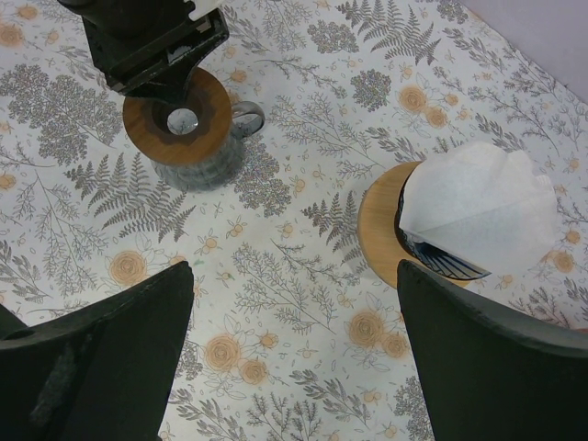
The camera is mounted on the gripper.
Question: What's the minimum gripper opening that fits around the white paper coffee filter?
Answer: Approx. 11.0 centimeters

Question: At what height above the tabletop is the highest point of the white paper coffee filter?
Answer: Approx. 22.2 centimeters

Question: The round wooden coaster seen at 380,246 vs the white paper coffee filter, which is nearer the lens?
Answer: The white paper coffee filter

